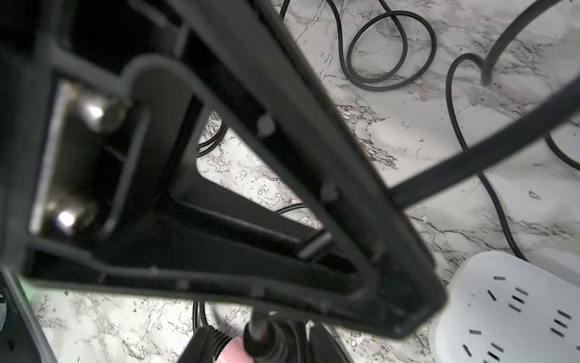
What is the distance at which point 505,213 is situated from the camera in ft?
0.97

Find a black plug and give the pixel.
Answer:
(273, 361)

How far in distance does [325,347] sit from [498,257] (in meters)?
0.22

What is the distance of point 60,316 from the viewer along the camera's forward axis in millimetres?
350

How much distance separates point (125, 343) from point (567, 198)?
1.467 ft

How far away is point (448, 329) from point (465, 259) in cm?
6.8

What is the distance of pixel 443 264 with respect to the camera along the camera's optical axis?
0.945ft

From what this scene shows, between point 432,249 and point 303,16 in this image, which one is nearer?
point 432,249

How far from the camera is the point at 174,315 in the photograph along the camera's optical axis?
32.2 centimetres

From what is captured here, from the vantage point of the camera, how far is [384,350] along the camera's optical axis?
0.27 m

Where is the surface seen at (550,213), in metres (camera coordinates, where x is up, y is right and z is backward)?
(-0.025, 0.222, -0.287)

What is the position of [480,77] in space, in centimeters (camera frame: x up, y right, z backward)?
(10.5, 20.2, -34.8)

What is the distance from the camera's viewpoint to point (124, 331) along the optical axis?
327mm

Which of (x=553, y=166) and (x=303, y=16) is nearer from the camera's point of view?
(x=553, y=166)

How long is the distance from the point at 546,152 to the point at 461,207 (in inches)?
3.56

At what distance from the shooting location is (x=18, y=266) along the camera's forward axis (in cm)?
5.3

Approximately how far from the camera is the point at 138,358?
31.3 centimetres

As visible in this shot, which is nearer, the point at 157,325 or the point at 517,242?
the point at 517,242
